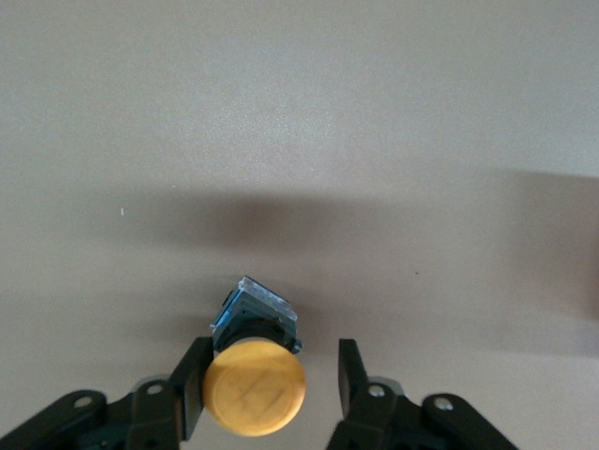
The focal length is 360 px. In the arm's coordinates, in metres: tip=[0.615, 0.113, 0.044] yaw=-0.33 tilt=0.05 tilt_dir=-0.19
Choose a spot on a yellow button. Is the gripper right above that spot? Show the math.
Yellow button: pixel (255, 386)
Spot straight below the gripper: (278, 358)
Error right in the image ≈ -0.008 m
Error up in the image ≈ 0.010 m (measured parallel to the ground, though from here the point appears below the landing spot)
Image right, in the arm's axes = (cos(yaw), sin(yaw)) = (cos(-0.33), sin(-0.33)) = (0.946, -0.324)
Image up, in the arm's axes = (-sin(yaw), cos(yaw)) = (0.324, 0.946)
Move = error right * image right + error up * image up = -0.008 * (0.946, -0.324) + 0.010 * (0.324, 0.946) = (-0.004, 0.012) m
New position = tip + move = (0.615, 0.113) + (-0.004, 0.012) = (0.611, 0.125) m
Distance to move = sqrt((-0.004)^2 + 0.012^2) = 0.013 m
Lined up (within 0.02 m)? 0.013 < 0.02, so yes
